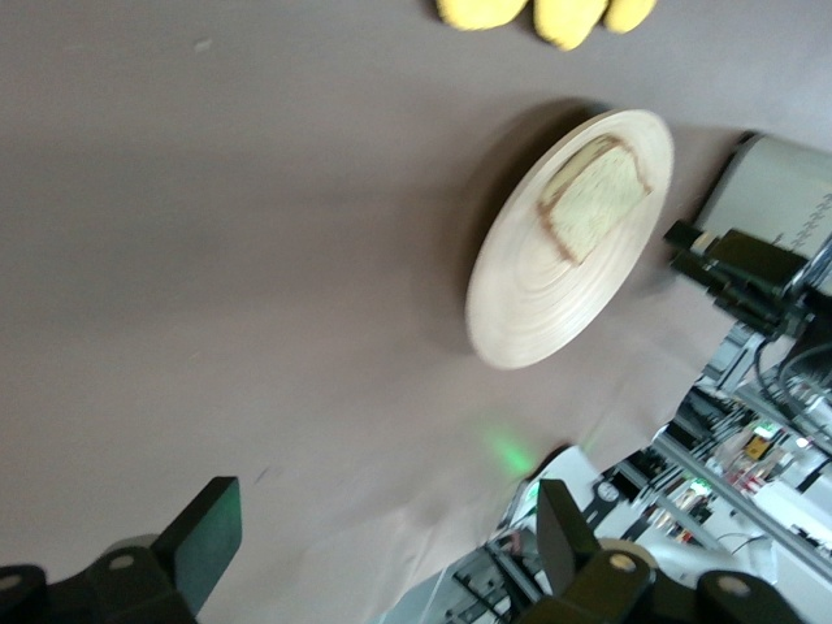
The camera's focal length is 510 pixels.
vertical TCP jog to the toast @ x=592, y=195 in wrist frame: up by 15.2 cm
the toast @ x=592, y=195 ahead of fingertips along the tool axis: 34.3 cm
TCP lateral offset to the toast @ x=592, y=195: right by 17.8 cm
